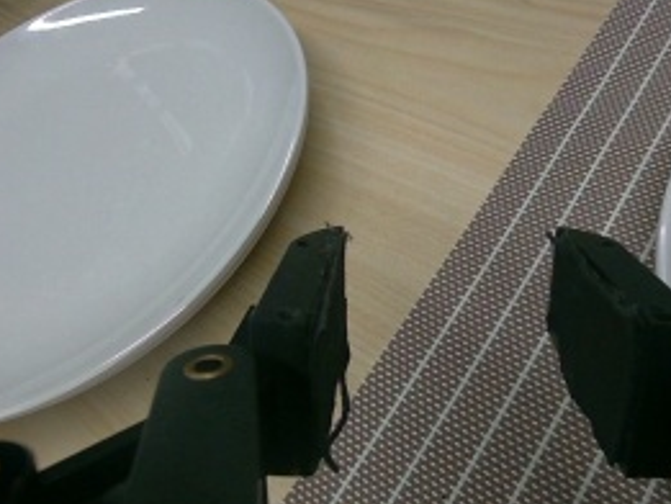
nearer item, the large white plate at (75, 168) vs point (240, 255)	Point (240, 255).
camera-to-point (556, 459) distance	13 cm.
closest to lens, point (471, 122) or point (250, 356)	Point (250, 356).
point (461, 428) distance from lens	15 cm.
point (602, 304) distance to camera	7 cm.
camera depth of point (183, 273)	18 cm.
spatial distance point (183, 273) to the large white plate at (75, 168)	10 cm.
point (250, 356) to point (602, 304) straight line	5 cm.
